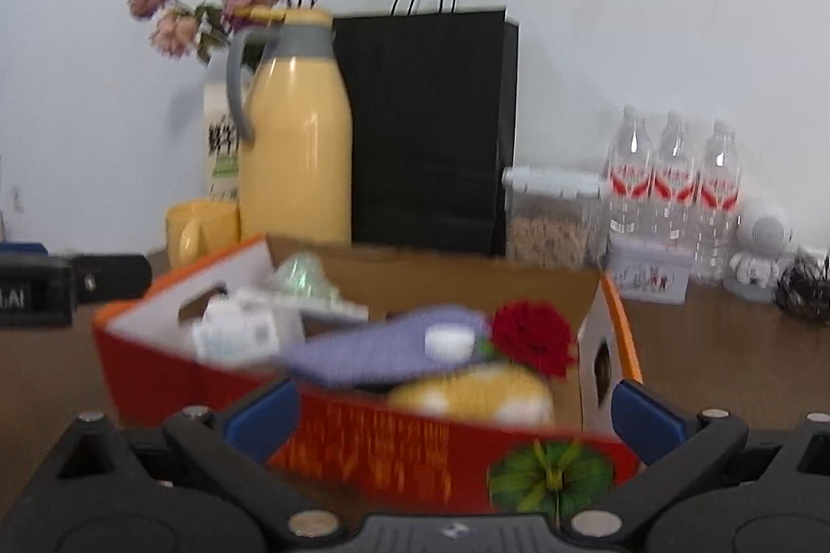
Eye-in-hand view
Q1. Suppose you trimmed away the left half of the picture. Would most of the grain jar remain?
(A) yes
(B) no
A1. (A) yes

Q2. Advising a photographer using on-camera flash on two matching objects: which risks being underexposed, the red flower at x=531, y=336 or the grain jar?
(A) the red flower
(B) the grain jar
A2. (B) the grain jar

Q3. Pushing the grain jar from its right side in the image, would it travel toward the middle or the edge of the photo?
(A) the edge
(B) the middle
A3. (B) the middle

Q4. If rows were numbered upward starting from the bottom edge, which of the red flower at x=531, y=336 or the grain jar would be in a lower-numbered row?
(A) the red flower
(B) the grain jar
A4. (A) the red flower

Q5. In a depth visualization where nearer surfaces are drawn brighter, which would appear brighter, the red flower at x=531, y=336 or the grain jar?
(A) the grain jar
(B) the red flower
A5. (B) the red flower

